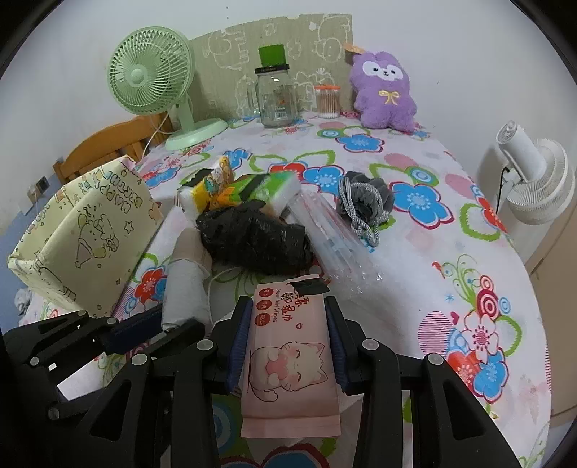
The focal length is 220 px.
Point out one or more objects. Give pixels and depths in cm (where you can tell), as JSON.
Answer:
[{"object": "cloth roll", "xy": [186, 292], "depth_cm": 12.6}, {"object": "grey mesh sponge", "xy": [366, 202]}, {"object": "wipes pack", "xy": [292, 360], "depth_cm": 8.6}, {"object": "purple plush", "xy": [384, 94], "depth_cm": 33.1}]

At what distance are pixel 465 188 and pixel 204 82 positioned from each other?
65.2cm

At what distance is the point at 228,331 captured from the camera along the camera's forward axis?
0.286 feet

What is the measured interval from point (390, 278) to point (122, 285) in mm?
245

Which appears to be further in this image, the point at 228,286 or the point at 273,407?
the point at 228,286

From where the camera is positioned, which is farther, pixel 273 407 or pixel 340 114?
pixel 340 114

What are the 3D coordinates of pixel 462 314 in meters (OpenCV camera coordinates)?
(0.133, 0.051, 0.123)

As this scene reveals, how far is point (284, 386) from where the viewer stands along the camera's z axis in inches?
3.06

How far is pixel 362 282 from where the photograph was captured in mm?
153

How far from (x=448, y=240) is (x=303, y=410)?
7.54 inches

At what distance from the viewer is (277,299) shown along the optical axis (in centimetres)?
12.0

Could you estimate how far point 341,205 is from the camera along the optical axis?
186 millimetres

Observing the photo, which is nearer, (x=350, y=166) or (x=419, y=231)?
(x=419, y=231)

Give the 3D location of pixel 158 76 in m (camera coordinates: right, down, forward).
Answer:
(-0.246, -0.326, 0.275)

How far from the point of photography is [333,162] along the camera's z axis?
0.287 metres

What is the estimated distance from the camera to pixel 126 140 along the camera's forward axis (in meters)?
0.576

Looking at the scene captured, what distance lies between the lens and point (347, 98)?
460 mm

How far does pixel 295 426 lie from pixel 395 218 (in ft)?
0.638
